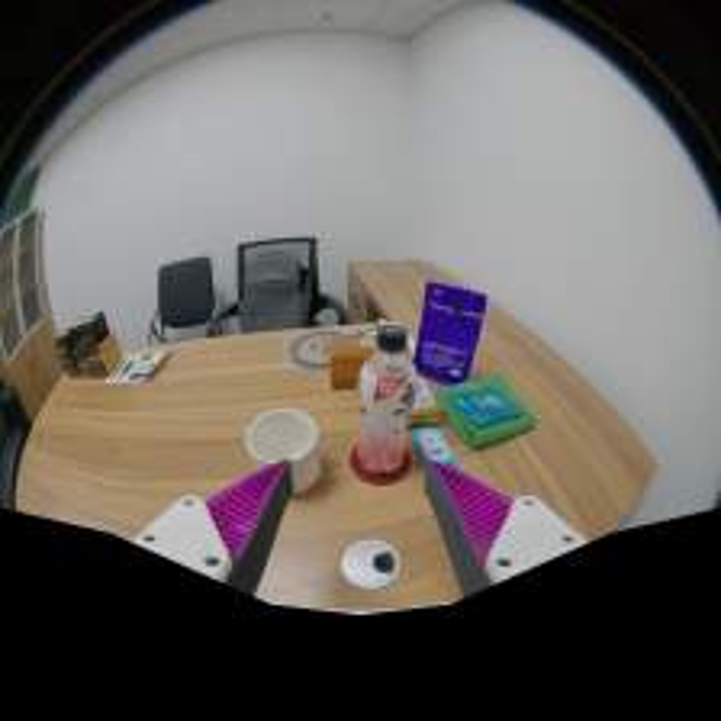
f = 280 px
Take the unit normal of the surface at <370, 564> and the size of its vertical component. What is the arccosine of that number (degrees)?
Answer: About 1 deg.
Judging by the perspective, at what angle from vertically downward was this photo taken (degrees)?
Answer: About 57 deg.
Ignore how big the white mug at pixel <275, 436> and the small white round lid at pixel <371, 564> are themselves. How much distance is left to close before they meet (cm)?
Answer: About 9.1 cm.
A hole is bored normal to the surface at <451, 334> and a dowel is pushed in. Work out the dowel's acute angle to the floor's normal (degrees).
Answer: About 79 deg.
